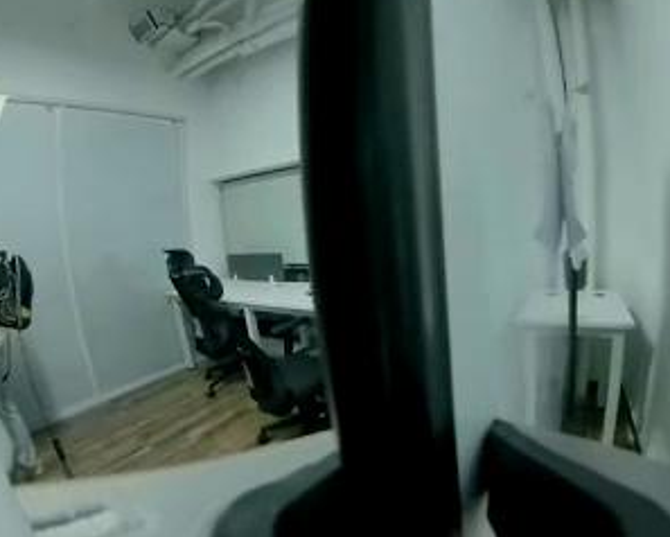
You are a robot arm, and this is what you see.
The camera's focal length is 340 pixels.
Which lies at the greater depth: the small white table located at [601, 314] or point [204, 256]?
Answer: point [204, 256]
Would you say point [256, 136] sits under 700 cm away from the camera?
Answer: yes
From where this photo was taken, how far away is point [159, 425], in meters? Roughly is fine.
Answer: 2.45
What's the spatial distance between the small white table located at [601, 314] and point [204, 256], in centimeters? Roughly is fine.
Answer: 342
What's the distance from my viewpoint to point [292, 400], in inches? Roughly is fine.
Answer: 69
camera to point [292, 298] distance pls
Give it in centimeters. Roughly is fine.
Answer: 242
